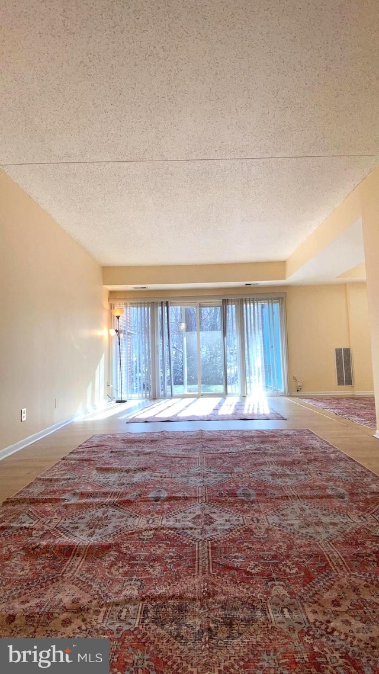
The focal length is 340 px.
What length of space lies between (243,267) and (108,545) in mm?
5700

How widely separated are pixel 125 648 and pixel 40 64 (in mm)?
2670

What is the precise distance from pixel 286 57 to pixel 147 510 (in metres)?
2.59

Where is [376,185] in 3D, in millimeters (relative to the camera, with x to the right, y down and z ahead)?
(1729, -1401, 3135)

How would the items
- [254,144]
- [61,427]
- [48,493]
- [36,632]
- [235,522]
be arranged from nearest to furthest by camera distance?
[36,632]
[235,522]
[48,493]
[254,144]
[61,427]

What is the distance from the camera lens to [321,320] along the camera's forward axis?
7.02 meters

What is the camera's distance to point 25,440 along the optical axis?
323 cm

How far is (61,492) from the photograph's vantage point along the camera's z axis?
201 centimetres

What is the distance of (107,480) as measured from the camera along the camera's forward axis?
87.2 inches

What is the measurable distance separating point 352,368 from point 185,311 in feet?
11.8

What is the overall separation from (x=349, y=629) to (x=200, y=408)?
4540 mm

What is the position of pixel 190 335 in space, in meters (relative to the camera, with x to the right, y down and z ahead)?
(0.02, -0.03, 7.14)

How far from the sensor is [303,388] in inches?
273

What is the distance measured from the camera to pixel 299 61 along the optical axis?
195cm

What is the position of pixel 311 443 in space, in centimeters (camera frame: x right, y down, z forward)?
(109, 95, 303)

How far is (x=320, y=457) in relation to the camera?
260 cm

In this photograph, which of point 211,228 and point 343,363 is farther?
point 343,363

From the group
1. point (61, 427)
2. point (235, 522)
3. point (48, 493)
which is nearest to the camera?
point (235, 522)

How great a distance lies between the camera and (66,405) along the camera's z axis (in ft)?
14.6

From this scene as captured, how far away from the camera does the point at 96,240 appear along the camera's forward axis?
195 inches

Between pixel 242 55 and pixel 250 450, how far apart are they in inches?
106

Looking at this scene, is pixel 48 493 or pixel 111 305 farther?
pixel 111 305

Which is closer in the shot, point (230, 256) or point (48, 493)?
point (48, 493)
